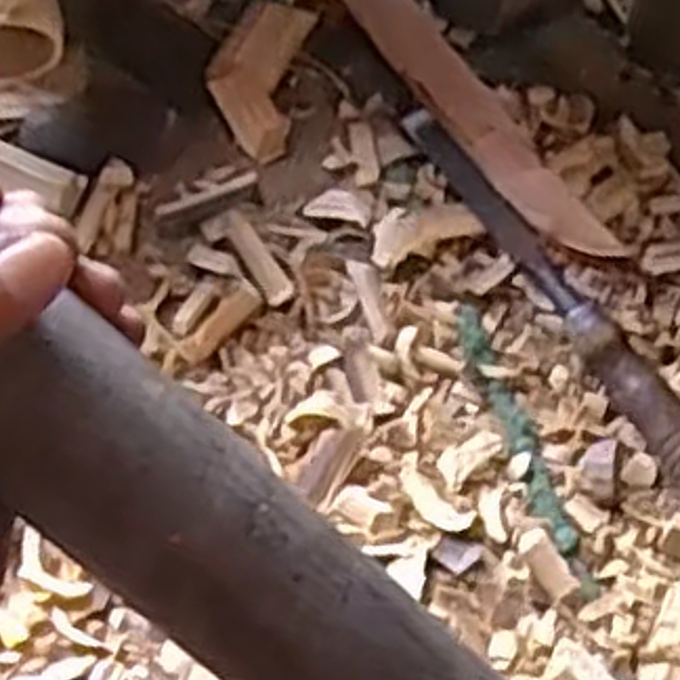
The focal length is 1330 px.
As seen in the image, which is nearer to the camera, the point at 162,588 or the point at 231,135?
the point at 162,588

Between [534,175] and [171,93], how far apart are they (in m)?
0.193

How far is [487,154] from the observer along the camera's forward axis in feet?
2.137

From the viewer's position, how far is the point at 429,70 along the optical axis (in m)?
0.672

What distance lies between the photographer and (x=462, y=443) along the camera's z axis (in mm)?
606

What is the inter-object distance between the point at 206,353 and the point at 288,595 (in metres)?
0.277

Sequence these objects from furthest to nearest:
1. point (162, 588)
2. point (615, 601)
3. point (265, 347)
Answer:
point (265, 347), point (615, 601), point (162, 588)

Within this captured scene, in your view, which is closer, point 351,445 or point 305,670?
point 305,670

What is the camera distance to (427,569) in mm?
587

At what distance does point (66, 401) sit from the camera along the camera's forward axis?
35.1cm

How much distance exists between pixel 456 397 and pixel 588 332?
0.068 meters

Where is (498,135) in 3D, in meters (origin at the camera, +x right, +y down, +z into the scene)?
(0.078, -0.100, 0.651)

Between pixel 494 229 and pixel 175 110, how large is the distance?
0.577 feet

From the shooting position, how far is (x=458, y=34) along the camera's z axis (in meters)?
0.689

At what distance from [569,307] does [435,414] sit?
0.264 ft

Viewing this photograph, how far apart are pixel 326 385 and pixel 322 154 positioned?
0.123 m

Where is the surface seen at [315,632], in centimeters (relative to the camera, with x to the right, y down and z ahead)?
(-0.6, 8.3, 37.9)

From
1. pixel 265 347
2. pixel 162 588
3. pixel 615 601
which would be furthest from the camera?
pixel 265 347

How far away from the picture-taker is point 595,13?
692mm

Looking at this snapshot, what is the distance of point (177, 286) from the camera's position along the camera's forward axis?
2.163 feet

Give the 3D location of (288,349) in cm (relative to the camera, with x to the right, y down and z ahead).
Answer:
(-2.4, 0.5, 63.8)

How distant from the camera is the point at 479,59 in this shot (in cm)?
68.8

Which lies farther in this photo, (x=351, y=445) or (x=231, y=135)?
(x=231, y=135)
